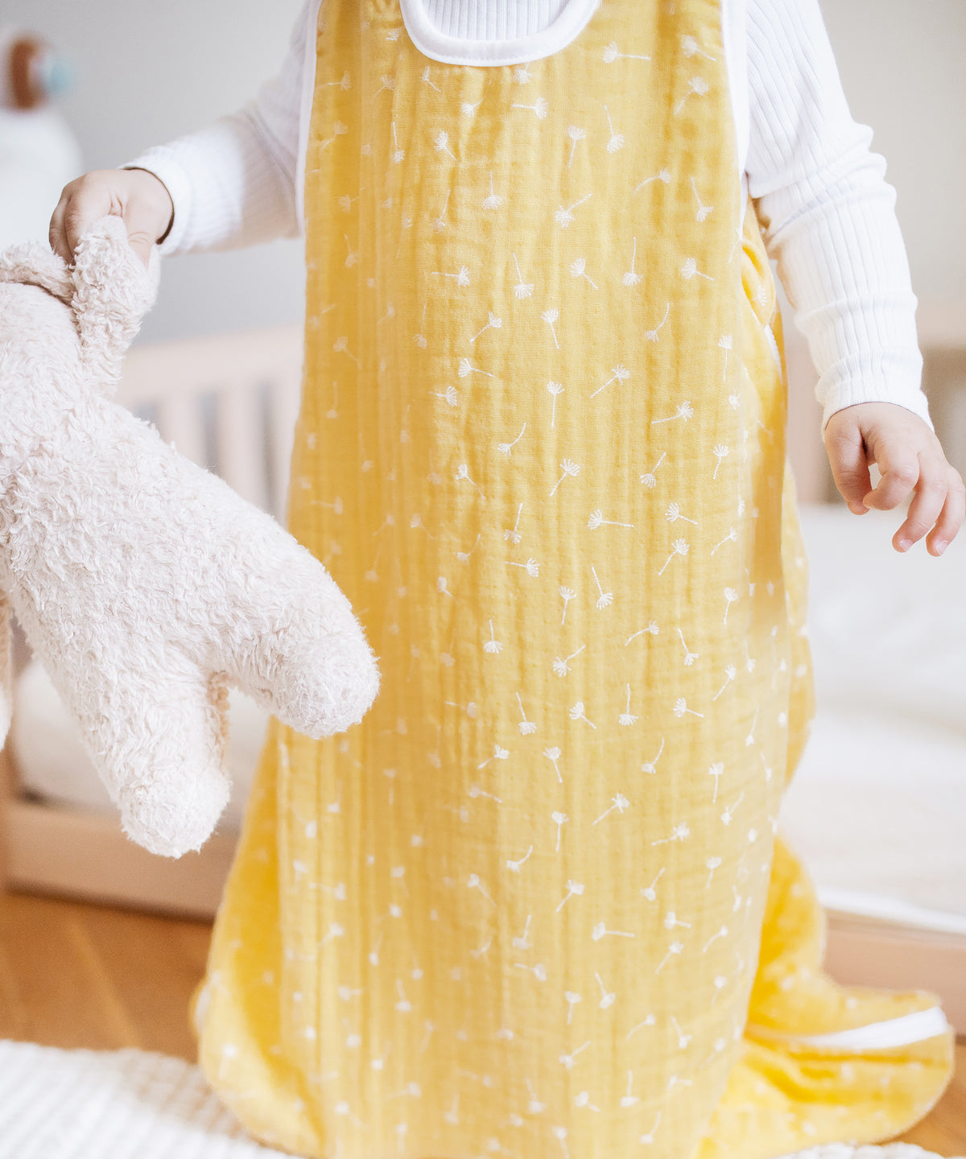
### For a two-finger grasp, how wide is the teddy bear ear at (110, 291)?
4.3 cm

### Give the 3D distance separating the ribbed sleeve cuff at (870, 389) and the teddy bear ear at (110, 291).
43.4 cm

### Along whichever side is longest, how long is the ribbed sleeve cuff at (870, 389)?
6.4 cm

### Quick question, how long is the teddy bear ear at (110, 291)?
8.3 cm

